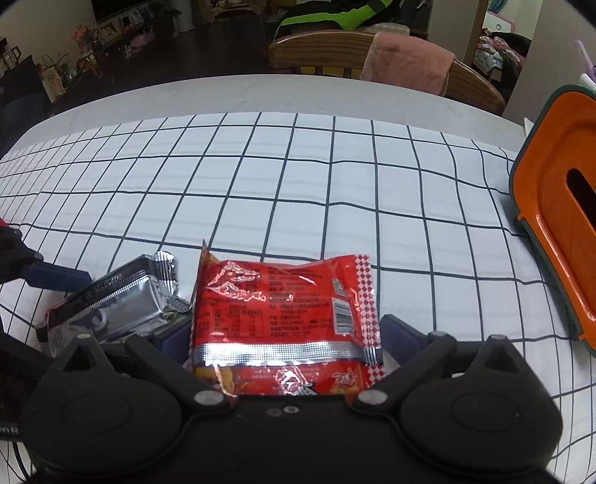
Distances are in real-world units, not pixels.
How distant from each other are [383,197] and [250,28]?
382.8 cm

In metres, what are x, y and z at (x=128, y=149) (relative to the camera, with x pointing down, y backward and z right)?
(-0.112, -0.246, -0.178)

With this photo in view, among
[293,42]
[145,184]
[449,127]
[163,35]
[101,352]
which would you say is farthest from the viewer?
[163,35]

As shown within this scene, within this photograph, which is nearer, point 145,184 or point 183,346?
point 183,346

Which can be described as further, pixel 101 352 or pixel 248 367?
pixel 248 367

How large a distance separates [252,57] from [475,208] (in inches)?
101.88

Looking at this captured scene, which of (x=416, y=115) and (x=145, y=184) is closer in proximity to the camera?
(x=145, y=184)

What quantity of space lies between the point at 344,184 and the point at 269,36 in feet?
10.77

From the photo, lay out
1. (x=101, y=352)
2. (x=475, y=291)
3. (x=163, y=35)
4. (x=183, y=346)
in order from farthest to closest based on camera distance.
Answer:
(x=163, y=35), (x=475, y=291), (x=183, y=346), (x=101, y=352)

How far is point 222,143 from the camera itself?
237mm

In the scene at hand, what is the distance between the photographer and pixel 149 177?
22.0 centimetres

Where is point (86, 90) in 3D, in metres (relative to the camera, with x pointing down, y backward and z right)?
(-1.575, -1.762, -1.995)

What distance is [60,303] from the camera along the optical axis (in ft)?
0.44

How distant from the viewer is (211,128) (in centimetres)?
25.2

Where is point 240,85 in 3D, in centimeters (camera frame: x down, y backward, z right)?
(-21.6, -30.4, -6.7)

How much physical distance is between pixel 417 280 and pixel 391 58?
430 mm

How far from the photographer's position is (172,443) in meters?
0.04

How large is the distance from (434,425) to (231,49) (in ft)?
10.20

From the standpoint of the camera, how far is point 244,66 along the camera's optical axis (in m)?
1.93

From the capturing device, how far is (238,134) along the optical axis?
24.3 centimetres

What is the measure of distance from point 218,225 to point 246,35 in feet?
11.37

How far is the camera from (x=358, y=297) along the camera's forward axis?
0.14 meters

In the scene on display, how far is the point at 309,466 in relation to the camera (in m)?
0.04
